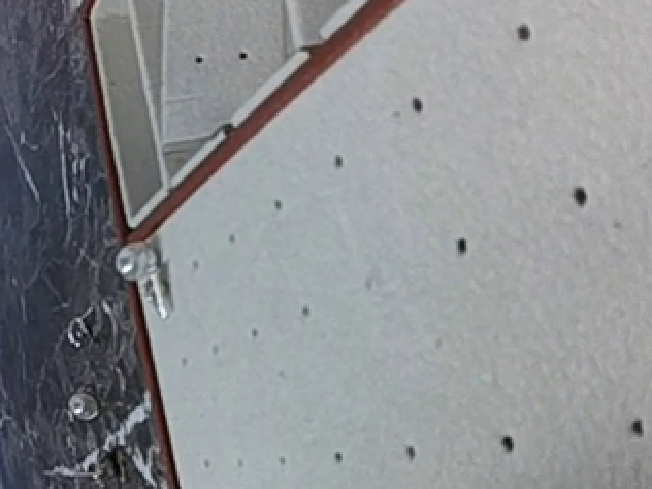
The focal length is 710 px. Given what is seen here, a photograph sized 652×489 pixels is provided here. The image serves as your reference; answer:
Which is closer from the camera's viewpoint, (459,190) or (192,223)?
(459,190)

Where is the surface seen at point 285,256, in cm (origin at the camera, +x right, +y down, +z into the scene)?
(-0.5, 0.2, 9.1)

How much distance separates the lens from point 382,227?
0.075m

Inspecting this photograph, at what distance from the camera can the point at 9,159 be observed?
0.363m

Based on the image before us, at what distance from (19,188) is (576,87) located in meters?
0.344

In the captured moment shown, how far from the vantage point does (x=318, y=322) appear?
0.086 metres

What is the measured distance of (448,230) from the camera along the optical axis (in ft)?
0.219

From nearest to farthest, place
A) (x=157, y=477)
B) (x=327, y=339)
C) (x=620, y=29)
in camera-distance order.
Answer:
(x=620, y=29), (x=327, y=339), (x=157, y=477)

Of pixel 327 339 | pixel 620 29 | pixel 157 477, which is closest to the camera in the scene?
pixel 620 29

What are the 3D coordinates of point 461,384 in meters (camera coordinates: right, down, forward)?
(0.013, 0.013, 0.066)

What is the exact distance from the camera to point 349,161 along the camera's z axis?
7.9 cm

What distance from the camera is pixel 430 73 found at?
0.067m

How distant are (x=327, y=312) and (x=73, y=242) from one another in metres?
0.203

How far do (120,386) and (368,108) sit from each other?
0.184 meters

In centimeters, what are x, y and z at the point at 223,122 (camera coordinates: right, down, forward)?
(-1.5, -1.8, 10.4)

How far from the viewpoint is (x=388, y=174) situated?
0.073 m

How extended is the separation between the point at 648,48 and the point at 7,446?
0.574 metres

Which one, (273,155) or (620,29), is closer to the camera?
(620,29)

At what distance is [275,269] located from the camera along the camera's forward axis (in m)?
0.094

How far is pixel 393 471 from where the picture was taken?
0.076 metres

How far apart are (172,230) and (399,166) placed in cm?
6.0

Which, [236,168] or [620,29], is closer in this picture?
[620,29]

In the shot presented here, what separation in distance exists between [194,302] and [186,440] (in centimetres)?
2.8
